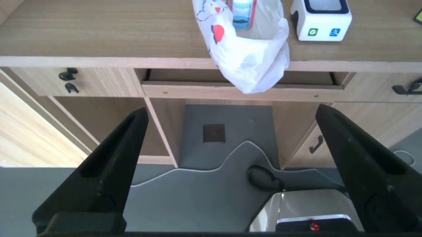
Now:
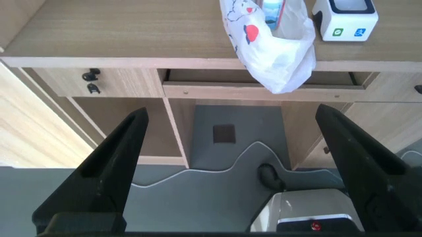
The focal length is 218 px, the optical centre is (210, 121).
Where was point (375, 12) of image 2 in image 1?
[349, 12]
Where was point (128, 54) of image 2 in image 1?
[104, 53]
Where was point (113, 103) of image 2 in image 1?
[99, 103]
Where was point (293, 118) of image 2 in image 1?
[282, 117]
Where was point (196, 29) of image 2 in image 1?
[174, 28]
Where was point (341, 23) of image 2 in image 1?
[315, 23]
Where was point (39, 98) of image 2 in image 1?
[19, 97]
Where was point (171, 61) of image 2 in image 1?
[146, 61]
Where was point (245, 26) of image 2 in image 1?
[212, 26]
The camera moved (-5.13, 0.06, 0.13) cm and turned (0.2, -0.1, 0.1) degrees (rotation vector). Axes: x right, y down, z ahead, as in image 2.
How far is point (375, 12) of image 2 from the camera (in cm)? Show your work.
Match in image 1: (349, 12)
Lens distortion: small
Without the rotation = (349, 12) rotated by (-0.2, 0.1, -0.1) degrees = (349, 13)
Disparity in x = 349 - 375 = -26 px
Pixels from centre = 349 - 210 = 139 px
Depth = (focal length * move right - pixels from centre * move ahead) / disparity = (218 * (-5.13) - 139 * 0.13) / (-26) = (-1118.34 - 18.07) / (-26) = -1136.41 / (-26) = 43.7 cm
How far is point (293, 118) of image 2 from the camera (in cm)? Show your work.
Match in image 1: (282, 117)
Lens distortion: small
Without the rotation = (282, 117) rotated by (-0.2, 0.1, -0.1) degrees = (282, 118)
Disparity in x = 282 - 293 = -11 px
Pixels from centre = 282 - 210 = 72 px
Depth = (focal length * move right - pixels from centre * move ahead) / disparity = (218 * (-5.13) - 72 * 0.13) / (-11) = (-1118.34 - 9.36) / (-11) = -1127.7 / (-11) = 102.5 cm
